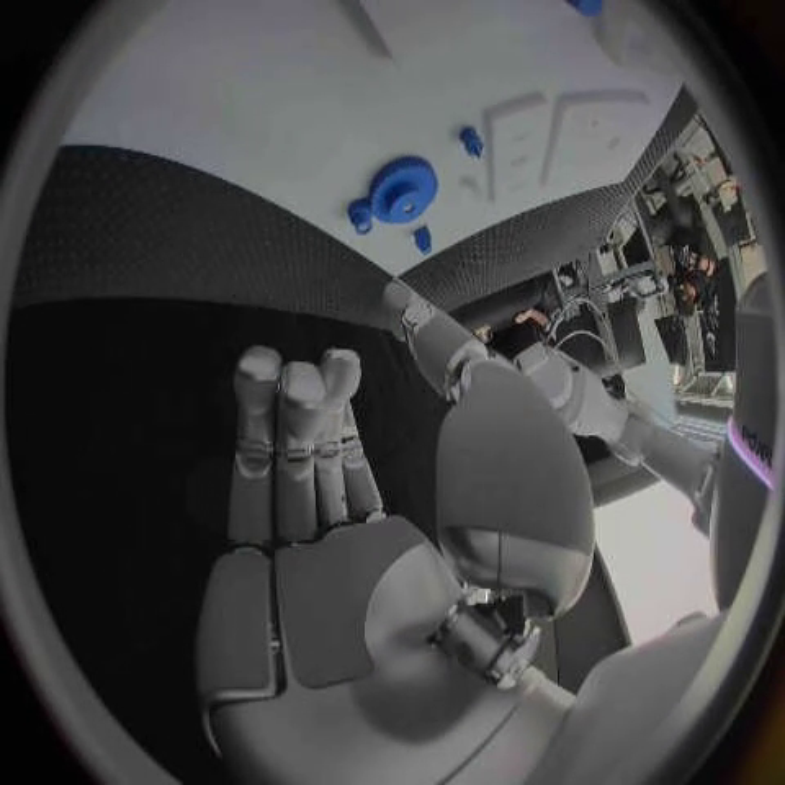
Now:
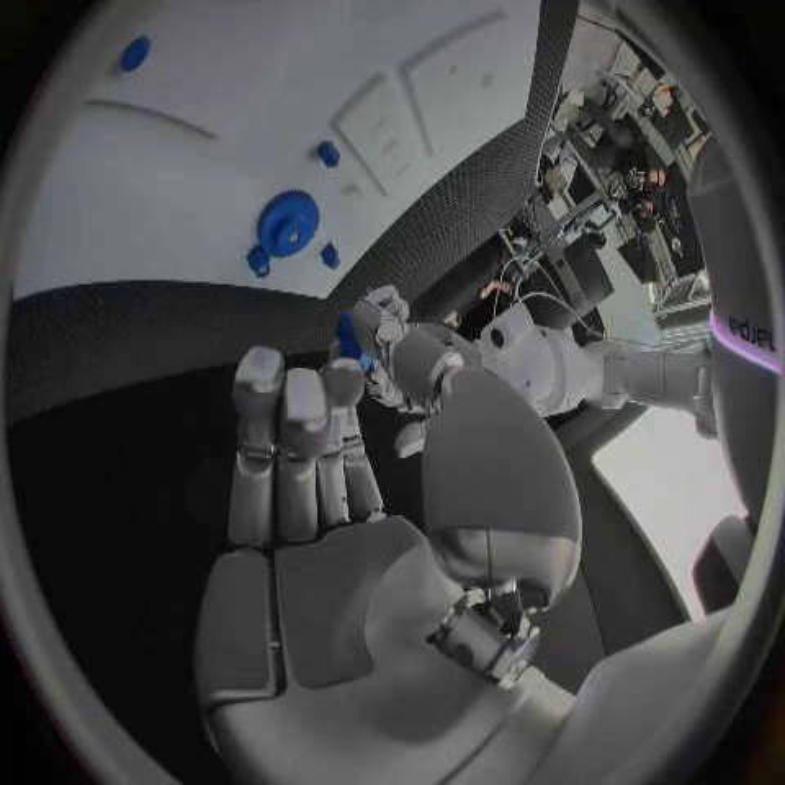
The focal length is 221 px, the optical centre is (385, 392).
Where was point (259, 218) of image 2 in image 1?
[377, 170]
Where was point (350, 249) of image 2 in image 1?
[438, 239]
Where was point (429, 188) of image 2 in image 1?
[525, 210]
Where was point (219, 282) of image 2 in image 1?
[309, 220]
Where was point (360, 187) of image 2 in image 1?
[478, 185]
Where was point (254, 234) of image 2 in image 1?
[364, 185]
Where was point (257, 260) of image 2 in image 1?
[360, 215]
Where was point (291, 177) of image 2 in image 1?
[427, 147]
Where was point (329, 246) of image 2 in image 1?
[424, 228]
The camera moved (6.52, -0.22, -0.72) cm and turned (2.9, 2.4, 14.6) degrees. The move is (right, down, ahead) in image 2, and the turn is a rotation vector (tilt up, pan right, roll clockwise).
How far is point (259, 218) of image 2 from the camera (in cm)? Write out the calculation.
Match in image 1: (377, 170)
Lens distortion: too large to triangulate
Estimated depth ≈ 15.1 cm
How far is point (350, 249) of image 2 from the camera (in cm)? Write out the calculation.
Match in image 1: (438, 239)
Lens distortion: too large to triangulate
Estimated depth ≈ 27.7 cm
